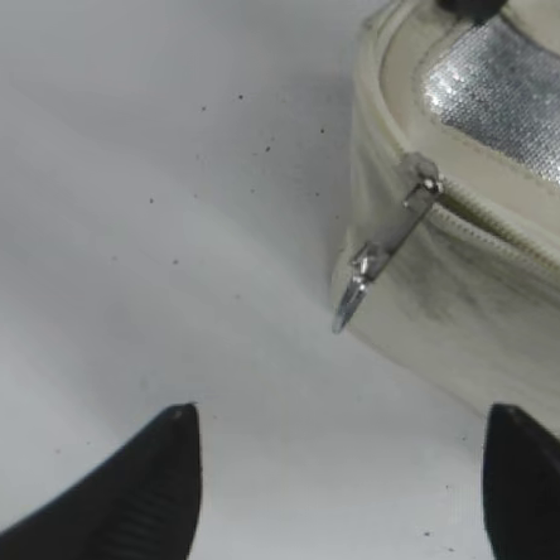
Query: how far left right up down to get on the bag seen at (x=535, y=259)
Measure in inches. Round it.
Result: The sideways and vertical offset from the gripper's axis to the bag is 2 in to the right and 1 in up.
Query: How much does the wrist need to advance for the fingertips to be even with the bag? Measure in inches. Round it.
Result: Projected onto the approach axis, the distance from the fingertips to the bag comes to 2 in.
